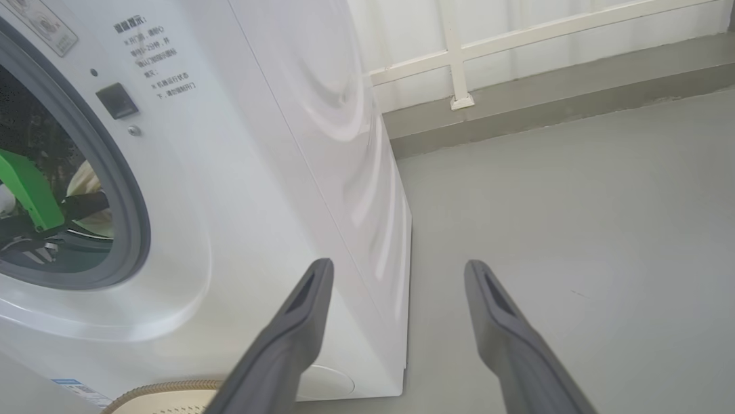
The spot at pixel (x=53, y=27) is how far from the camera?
23.4 cm.
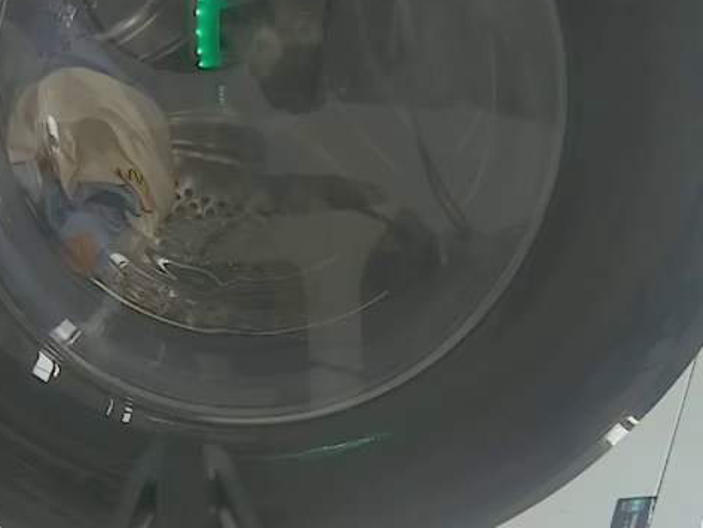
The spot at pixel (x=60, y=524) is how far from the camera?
37.6 cm.
